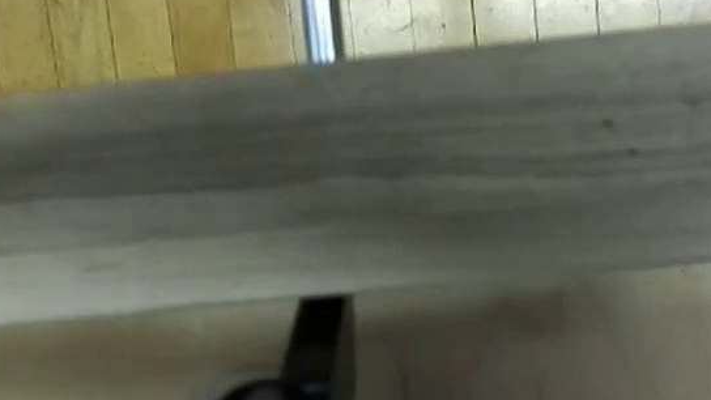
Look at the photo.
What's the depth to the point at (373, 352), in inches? 9.4 in
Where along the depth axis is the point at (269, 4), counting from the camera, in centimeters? 91.0 cm
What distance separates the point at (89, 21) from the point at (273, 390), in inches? 34.1 in
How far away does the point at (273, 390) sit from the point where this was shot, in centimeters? 11.8 cm
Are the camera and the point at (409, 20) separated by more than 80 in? No
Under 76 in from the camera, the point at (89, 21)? Yes
